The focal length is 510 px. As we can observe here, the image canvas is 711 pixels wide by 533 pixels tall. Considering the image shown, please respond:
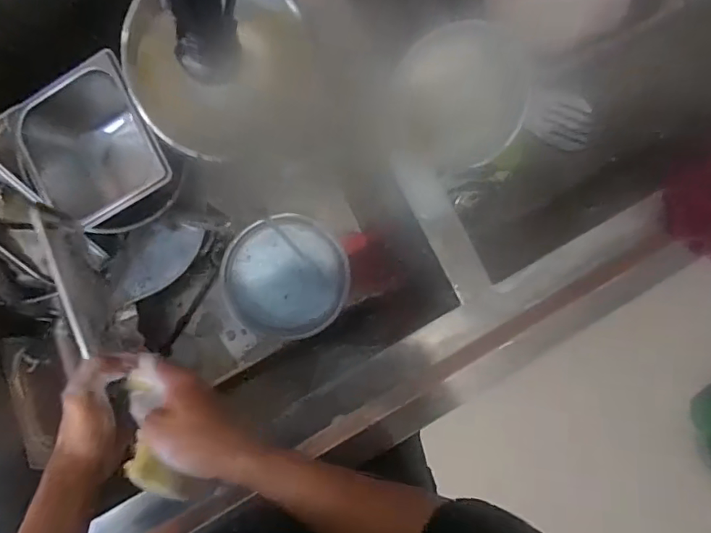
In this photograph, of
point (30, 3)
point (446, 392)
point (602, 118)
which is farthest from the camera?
point (602, 118)

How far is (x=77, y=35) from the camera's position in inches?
28.00

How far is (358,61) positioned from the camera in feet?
3.16

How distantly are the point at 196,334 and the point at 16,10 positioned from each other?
488 mm

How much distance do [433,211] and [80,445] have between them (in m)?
0.37

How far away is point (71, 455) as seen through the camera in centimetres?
39.2

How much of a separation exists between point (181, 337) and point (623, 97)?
78.9cm

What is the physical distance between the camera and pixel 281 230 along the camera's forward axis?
2.444 ft

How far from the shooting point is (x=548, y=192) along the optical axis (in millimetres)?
860

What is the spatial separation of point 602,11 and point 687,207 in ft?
1.13

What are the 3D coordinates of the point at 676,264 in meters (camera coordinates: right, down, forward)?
(0.340, -0.002, 0.536)

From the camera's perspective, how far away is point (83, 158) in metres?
0.69

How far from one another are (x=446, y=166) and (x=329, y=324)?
0.920 ft

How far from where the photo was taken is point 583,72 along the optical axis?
81.6cm

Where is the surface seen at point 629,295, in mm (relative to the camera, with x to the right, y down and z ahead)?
(284, 30, 524)

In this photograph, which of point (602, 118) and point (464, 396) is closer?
point (464, 396)

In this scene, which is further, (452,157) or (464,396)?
(452,157)

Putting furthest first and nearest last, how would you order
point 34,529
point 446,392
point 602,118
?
point 602,118 > point 446,392 > point 34,529

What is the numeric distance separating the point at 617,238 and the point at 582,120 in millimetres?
367

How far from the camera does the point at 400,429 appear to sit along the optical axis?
485 mm

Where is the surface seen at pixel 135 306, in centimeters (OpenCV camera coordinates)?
(-30.0, 5.5, 68.9)

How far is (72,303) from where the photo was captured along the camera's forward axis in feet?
1.35

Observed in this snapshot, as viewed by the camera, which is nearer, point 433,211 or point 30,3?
point 433,211
